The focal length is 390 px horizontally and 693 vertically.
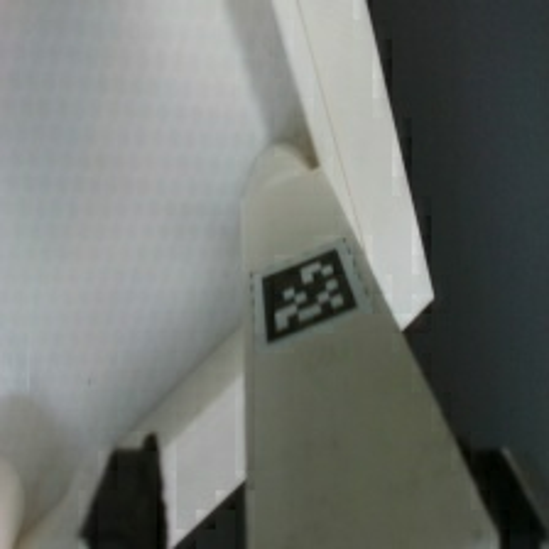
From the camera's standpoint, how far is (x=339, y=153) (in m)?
0.142

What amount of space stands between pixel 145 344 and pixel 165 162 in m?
0.050

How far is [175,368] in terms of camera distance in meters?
0.183

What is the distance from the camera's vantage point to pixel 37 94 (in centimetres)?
15.1

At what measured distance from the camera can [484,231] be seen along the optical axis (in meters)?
0.188

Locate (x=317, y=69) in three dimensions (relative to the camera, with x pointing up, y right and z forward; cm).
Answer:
(3.9, 1.3, 13.5)

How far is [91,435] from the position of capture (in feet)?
0.610

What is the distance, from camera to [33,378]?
0.176 meters

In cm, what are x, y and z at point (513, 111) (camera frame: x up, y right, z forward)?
(4.0, 10.6, 17.6)

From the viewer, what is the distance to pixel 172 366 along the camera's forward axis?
0.182 meters

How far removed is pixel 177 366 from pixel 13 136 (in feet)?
0.278

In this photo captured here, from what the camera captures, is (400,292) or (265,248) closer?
(265,248)

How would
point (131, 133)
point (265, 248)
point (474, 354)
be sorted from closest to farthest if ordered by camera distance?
1. point (265, 248)
2. point (131, 133)
3. point (474, 354)

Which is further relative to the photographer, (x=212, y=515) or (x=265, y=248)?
(x=212, y=515)

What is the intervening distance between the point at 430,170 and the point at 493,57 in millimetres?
37

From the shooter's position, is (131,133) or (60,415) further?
(60,415)

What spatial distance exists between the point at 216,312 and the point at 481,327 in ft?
0.442

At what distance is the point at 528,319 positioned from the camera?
0.663 ft

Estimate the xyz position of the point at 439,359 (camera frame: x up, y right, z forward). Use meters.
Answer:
(-0.026, 0.084, 0.201)

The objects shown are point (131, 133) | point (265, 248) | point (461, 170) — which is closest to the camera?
point (265, 248)

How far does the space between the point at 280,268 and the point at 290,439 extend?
0.039 metres

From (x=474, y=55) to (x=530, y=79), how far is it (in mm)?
29

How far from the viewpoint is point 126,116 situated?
0.156m
